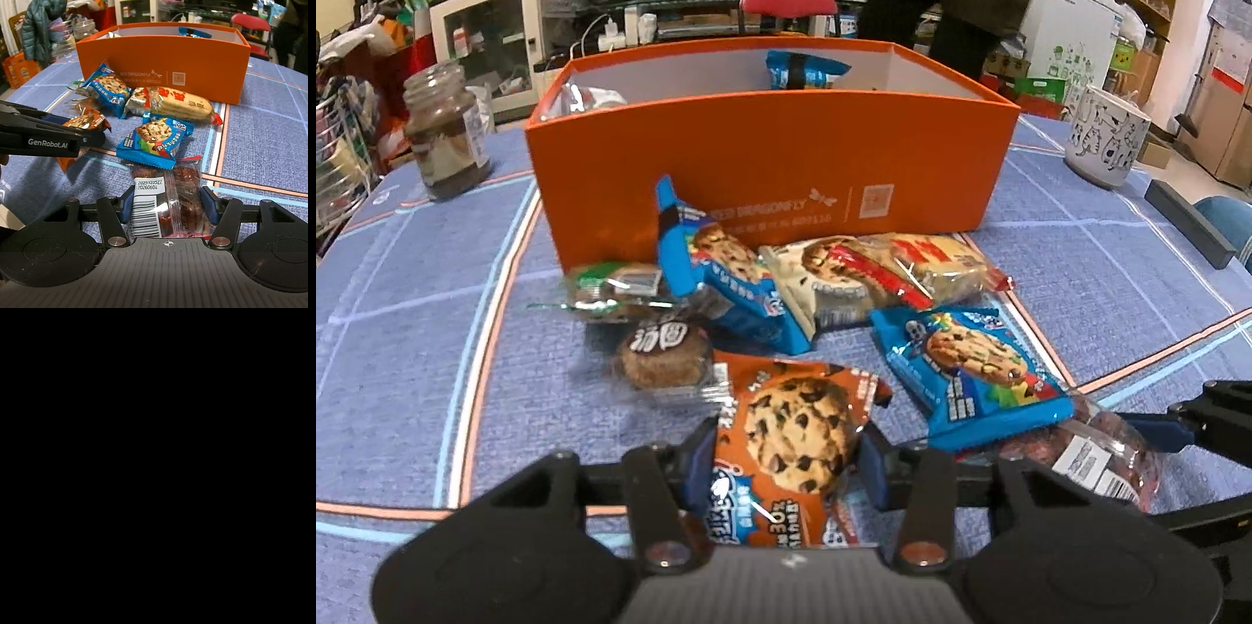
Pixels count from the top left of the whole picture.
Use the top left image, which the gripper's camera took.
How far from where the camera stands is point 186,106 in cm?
21.6

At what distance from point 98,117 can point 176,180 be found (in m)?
0.119

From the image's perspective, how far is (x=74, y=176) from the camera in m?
0.194

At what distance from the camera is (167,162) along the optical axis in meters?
0.148

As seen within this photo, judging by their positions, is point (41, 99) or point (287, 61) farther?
point (287, 61)

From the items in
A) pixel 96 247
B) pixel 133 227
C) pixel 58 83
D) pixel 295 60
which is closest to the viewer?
pixel 96 247

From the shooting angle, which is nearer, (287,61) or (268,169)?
(268,169)

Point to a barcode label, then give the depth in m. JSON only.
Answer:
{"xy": [145, 215], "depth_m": 0.111}

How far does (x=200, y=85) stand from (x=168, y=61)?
0.063m

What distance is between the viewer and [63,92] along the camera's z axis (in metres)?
0.341

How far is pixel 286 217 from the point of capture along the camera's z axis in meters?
0.062

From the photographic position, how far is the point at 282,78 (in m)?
0.338

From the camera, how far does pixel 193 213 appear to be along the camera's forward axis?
115 millimetres

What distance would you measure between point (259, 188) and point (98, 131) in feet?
0.617

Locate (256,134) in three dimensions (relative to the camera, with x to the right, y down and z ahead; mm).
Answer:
(141, -27, 215)

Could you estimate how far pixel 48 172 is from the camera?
0.658ft

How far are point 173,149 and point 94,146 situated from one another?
0.281 feet

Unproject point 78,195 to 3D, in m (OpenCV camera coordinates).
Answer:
(-0.083, 0.045, 0.178)
